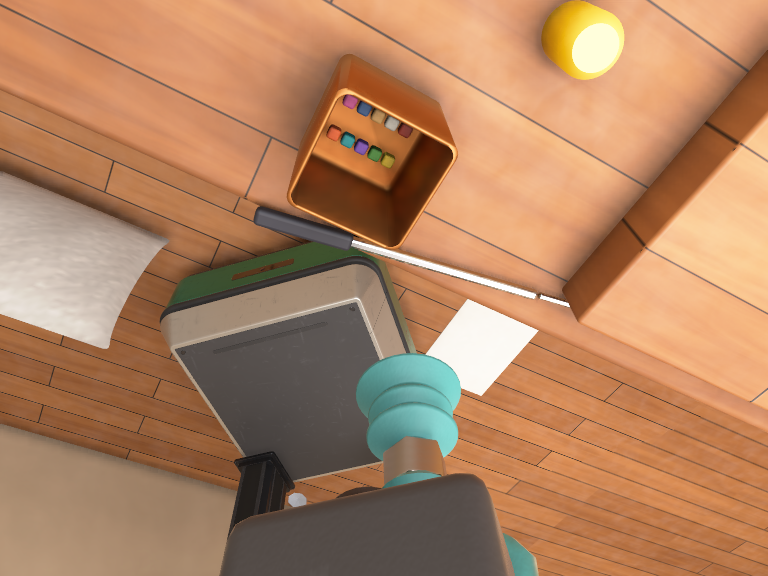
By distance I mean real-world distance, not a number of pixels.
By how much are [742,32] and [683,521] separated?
2.030 m

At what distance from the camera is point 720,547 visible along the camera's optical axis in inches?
81.13

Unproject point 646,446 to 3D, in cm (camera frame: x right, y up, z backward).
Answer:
(80.8, -48.8, -172.6)

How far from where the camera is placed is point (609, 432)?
168.4 centimetres

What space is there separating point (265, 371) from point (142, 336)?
0.450 metres

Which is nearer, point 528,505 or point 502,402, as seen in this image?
point 502,402

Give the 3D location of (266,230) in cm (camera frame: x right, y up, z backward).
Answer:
(-26.5, 13.0, -126.4)

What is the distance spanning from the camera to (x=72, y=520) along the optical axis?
1.487m

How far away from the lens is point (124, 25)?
366 millimetres

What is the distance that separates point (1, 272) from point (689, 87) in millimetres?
1014

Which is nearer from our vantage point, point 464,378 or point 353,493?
point 353,493

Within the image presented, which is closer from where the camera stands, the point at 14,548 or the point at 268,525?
the point at 268,525

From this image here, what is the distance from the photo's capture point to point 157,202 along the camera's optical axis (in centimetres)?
121.7

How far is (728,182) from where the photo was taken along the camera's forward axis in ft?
1.270

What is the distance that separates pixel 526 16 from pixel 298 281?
0.807 m

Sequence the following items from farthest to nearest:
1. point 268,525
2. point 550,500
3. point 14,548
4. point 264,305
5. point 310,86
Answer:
point 550,500 → point 14,548 → point 264,305 → point 310,86 → point 268,525

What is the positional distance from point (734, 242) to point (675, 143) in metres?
0.085

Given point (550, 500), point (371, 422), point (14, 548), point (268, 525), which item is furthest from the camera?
point (550, 500)

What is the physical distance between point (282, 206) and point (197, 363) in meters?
0.801

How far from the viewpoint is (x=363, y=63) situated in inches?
14.58

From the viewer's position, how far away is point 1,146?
113.8 cm

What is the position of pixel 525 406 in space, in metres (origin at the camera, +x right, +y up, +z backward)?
(0.406, -0.340, -1.610)

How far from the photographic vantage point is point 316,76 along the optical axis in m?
0.387
